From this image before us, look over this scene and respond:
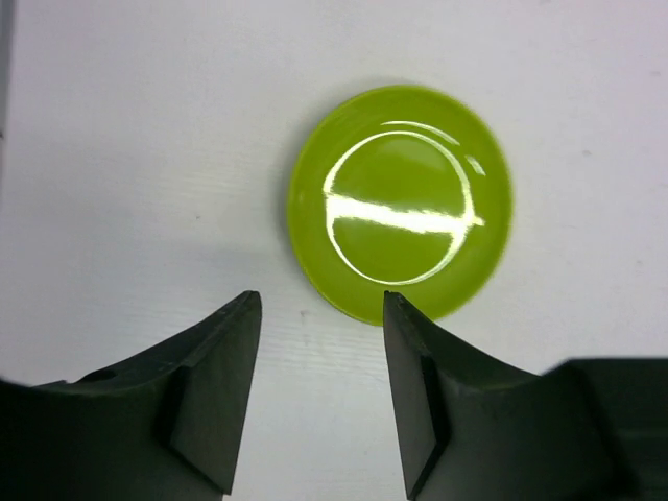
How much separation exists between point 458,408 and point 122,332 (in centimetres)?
24.1

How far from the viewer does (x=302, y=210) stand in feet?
0.82

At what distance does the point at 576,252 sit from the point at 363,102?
20.0 cm

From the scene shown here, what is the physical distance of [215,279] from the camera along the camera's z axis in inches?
10.10

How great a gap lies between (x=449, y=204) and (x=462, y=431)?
0.23 meters

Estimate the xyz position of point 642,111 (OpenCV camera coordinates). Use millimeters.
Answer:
(234, -111, 308)

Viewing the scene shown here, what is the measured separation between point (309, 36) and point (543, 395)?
261 mm

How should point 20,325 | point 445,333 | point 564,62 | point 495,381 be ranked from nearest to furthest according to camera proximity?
point 495,381 → point 445,333 → point 20,325 → point 564,62

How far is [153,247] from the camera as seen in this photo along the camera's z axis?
24.7 cm

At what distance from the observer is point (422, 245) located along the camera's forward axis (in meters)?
0.28

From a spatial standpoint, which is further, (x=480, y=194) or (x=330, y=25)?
(x=480, y=194)

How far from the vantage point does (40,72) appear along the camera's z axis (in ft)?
0.74

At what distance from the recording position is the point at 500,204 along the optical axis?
279 mm

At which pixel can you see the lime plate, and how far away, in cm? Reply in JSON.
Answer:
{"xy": [400, 198], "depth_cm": 26.8}

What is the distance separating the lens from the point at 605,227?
31.2 centimetres

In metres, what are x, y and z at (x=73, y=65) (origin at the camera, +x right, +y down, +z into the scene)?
(-0.149, -0.108, 0.227)

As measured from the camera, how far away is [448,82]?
273mm
